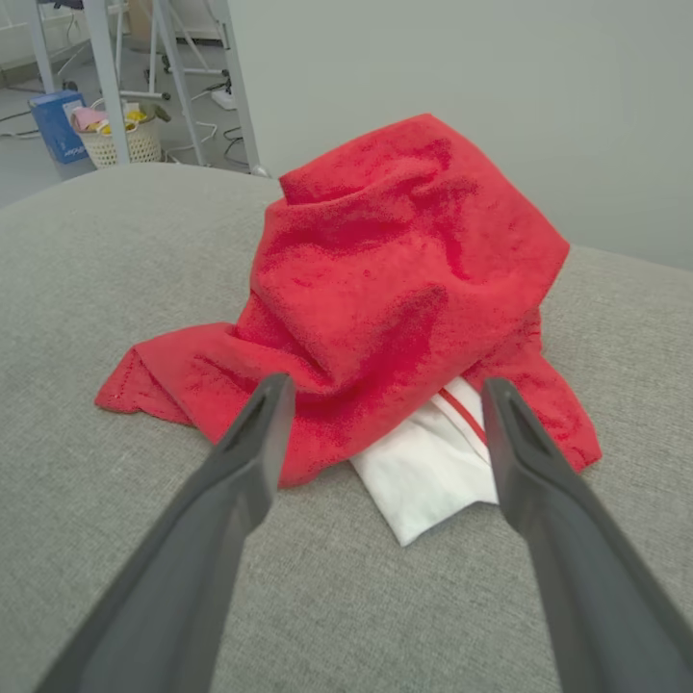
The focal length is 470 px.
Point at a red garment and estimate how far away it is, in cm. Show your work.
Location: (410, 258)
Edge pixels: (332, 150), (349, 455)
Size in pixels = √((349 - 332)² + (455 - 150)²) = 305 px
Actual size ≈ 14.3 cm
Distance = focal length · actual size / size in pixels = 470 · 14.3 / 305 = 22.0 cm
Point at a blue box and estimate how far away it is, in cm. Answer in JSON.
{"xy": [55, 104], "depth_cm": 148.1}
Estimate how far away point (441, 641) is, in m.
0.17
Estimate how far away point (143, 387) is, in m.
0.25
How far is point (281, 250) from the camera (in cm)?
22.4
